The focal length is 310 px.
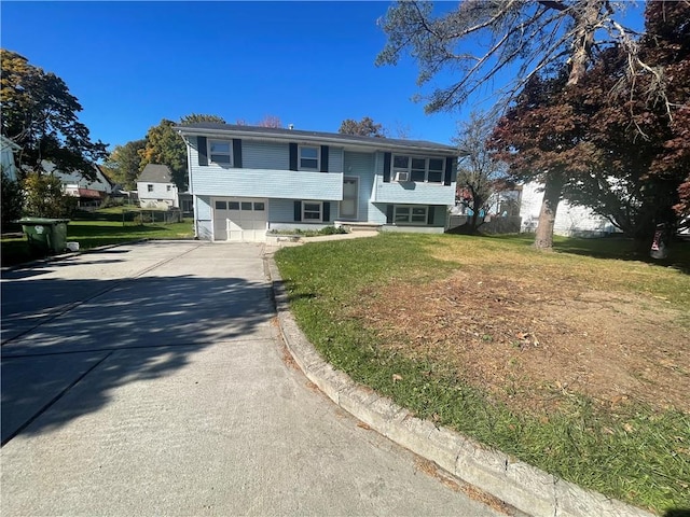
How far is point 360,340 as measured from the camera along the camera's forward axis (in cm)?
352

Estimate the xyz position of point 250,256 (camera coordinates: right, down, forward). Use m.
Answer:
(-3.30, -0.06, 10.71)

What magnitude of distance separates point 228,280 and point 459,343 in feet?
17.6

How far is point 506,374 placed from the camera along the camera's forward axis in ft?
9.23

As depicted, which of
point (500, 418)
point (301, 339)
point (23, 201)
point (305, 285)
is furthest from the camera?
point (23, 201)

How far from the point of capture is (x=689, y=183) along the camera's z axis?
6.36 m

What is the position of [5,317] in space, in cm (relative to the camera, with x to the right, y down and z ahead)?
(-504, 87, 455)

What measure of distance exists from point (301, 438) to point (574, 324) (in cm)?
373

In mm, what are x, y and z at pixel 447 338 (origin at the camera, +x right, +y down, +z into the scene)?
(1196, 933, 3557)

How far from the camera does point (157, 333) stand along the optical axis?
4039mm

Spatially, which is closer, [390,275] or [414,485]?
[414,485]

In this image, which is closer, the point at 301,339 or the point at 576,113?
the point at 301,339

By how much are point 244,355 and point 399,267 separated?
4704 millimetres

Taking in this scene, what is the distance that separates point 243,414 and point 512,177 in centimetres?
1288

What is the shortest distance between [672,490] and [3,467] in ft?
13.0

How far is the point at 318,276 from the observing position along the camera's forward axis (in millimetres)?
6777

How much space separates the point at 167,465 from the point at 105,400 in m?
1.14

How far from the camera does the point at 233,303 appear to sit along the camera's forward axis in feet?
17.7

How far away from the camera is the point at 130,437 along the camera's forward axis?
2232 millimetres

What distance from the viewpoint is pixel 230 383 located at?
2.94 m

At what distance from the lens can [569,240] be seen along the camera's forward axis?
19.5 meters

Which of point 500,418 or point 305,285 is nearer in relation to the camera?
point 500,418

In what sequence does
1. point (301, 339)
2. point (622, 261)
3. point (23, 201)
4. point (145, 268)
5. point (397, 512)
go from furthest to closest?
point (23, 201) → point (622, 261) → point (145, 268) → point (301, 339) → point (397, 512)
